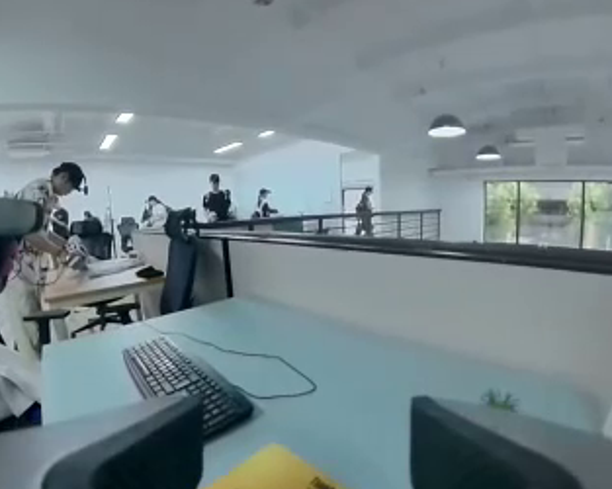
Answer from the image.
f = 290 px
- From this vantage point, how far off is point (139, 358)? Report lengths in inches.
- 25.6 inches.
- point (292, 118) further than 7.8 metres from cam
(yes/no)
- No.
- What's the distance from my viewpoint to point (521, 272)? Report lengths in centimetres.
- 55.7 centimetres.
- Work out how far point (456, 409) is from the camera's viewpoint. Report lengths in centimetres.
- 7.2 centimetres.
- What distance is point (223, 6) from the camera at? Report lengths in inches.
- 109.7 inches.
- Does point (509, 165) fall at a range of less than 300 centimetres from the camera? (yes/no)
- No.
